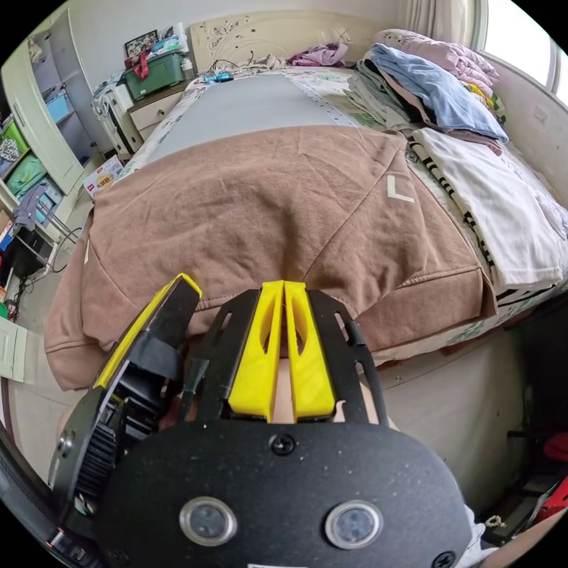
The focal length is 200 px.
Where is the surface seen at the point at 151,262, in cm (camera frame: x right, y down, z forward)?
(-15.7, -2.6, 21.1)

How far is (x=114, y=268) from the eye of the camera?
8.14 inches

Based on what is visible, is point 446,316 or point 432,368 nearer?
point 446,316

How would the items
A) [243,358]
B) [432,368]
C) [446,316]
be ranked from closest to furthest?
[243,358] → [446,316] → [432,368]

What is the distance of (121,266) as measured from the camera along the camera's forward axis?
209 mm

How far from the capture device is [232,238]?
215 mm

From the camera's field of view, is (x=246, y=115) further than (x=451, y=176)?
Yes

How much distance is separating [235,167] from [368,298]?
0.249 m

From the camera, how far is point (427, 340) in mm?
252

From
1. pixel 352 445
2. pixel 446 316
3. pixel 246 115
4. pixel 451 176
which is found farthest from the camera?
pixel 246 115

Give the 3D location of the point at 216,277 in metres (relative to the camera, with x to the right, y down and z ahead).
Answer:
(-0.070, -0.007, 0.202)

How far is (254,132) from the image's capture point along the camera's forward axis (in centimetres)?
33.2

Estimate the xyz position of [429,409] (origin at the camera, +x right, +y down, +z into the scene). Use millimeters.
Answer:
(569, 487, 575)

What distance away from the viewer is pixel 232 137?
330 mm

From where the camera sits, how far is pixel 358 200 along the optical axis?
0.746 ft

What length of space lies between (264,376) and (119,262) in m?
0.259

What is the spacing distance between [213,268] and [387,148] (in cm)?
37.0

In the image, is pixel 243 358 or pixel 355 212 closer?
pixel 243 358

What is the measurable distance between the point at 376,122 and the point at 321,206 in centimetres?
53.5

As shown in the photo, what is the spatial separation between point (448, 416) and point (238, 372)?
96.6 cm

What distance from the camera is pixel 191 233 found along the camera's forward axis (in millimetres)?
221

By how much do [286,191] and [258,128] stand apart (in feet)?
1.223

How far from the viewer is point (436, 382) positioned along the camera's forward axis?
0.622 m
